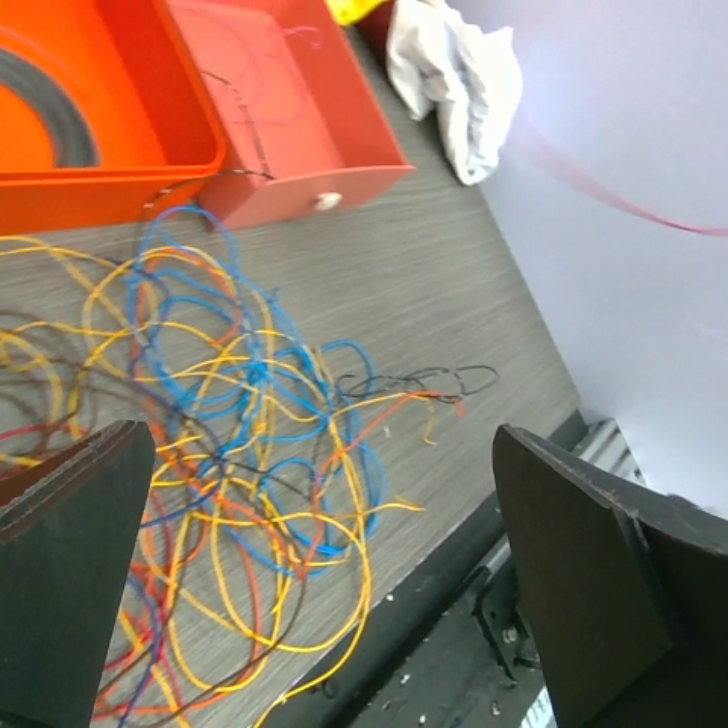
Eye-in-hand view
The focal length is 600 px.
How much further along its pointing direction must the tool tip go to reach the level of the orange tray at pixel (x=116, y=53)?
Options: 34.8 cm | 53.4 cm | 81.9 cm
34.8 cm
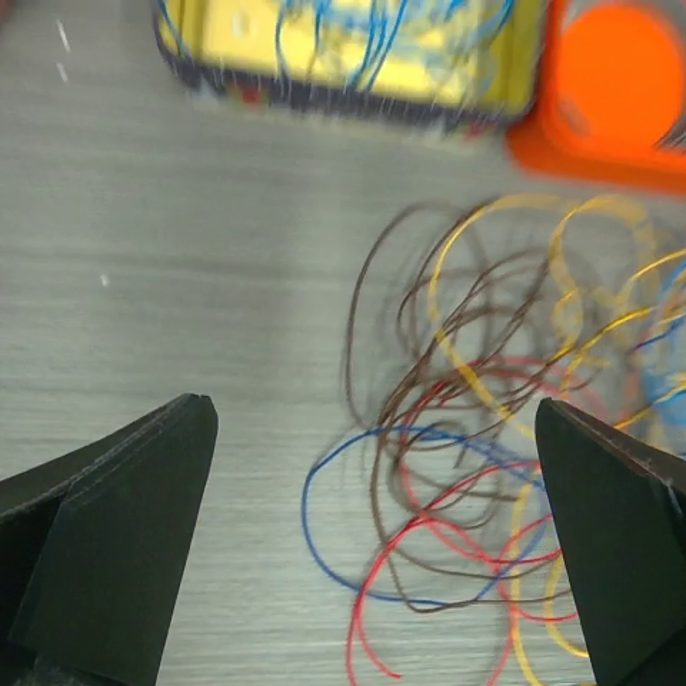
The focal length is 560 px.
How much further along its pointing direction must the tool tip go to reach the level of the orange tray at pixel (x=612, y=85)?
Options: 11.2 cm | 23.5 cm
23.5 cm
